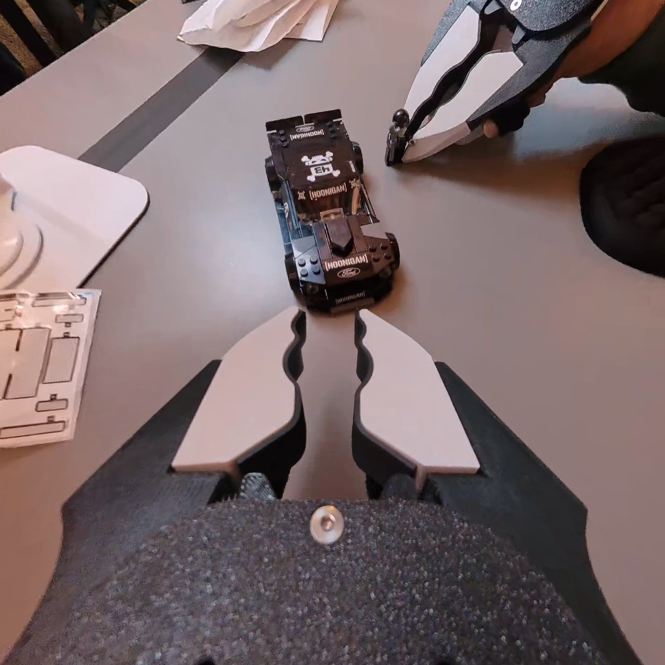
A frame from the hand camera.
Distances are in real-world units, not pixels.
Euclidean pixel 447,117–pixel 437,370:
22.2 cm
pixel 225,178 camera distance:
25.2 cm
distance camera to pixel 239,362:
9.1 cm
